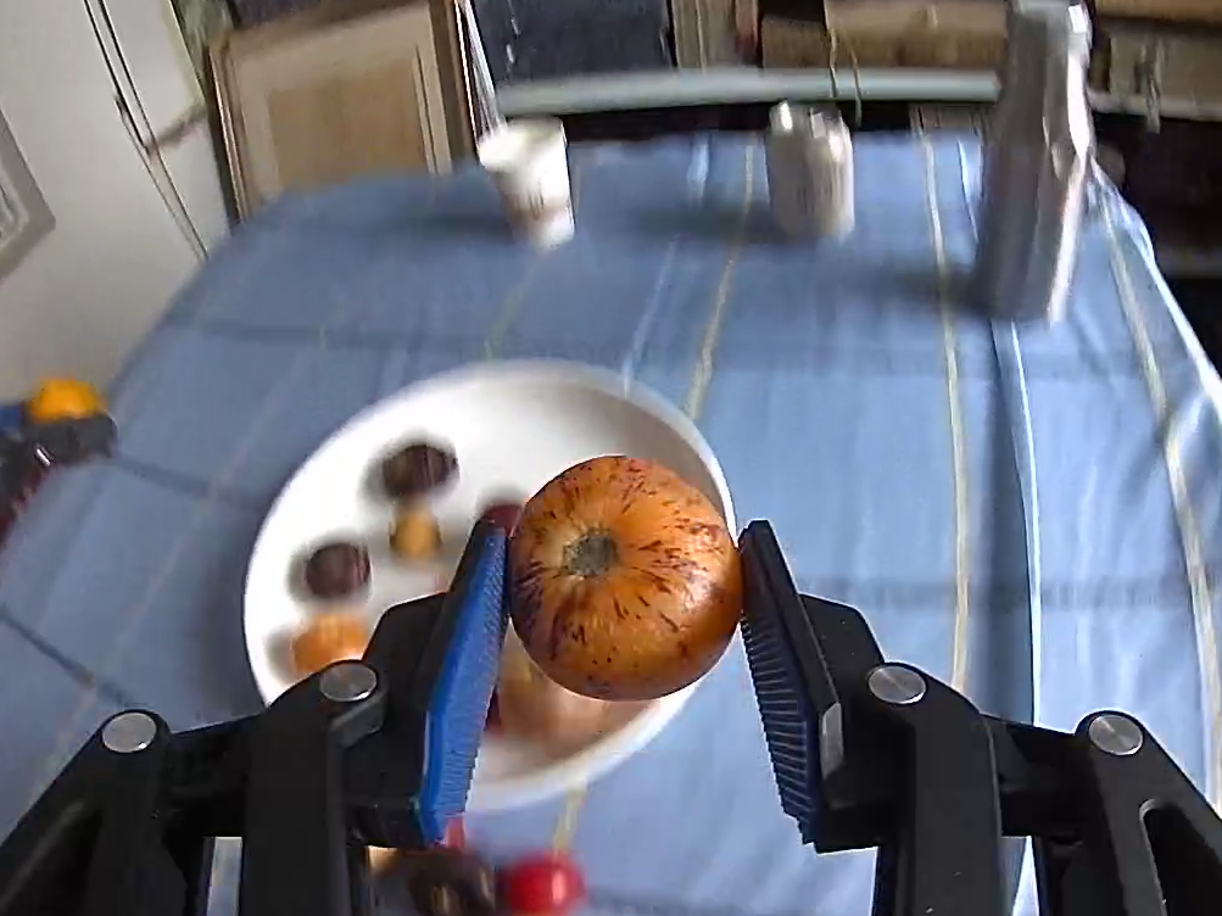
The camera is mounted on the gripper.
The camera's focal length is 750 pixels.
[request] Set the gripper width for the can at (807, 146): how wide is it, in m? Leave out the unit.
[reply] 0.06
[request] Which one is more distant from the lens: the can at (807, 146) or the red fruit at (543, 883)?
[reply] can
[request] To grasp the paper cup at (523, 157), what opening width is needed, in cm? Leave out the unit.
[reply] 6
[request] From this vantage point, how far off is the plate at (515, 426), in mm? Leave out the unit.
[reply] 438
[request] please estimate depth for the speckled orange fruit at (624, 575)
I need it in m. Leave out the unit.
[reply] 0.11
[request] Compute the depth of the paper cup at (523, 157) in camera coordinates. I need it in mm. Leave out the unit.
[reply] 566
